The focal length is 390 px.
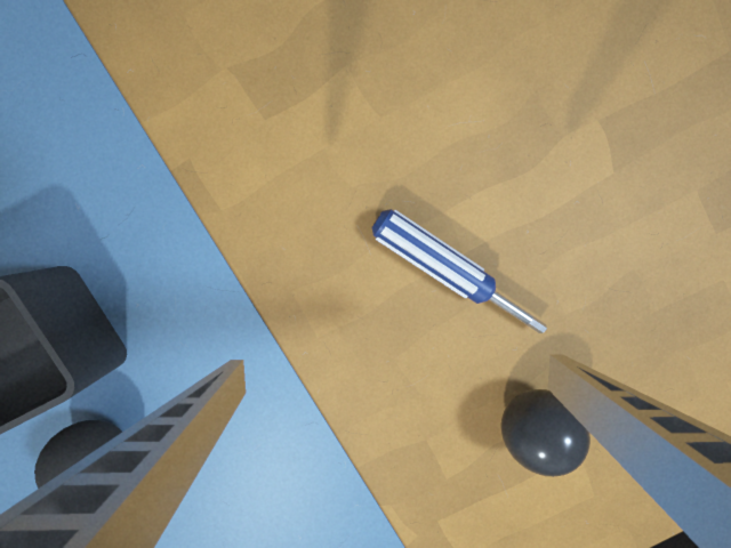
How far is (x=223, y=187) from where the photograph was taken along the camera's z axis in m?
0.205

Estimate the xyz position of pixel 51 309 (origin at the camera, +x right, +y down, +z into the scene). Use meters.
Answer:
(-0.145, 0.017, 0.181)

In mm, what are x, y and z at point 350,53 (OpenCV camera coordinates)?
(-8, -111, 197)

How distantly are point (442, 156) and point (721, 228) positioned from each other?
0.523 ft

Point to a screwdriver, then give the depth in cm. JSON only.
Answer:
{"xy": [444, 264], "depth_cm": 19.7}

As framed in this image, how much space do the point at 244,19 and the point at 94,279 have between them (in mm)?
154

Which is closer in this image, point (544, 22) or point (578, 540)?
point (544, 22)

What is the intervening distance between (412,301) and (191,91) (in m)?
0.158

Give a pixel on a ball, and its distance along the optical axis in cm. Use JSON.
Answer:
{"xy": [544, 434], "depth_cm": 18.9}

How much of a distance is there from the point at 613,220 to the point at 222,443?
0.251 m

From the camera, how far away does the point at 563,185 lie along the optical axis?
21.0cm

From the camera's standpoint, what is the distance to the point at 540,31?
198mm

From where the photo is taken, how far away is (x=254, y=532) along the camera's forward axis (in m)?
0.234

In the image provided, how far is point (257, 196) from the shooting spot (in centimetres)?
20.6

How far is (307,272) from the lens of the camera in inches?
8.38

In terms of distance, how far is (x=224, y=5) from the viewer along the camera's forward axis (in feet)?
0.630

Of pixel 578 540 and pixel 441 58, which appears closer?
pixel 441 58

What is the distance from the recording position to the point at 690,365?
227 mm
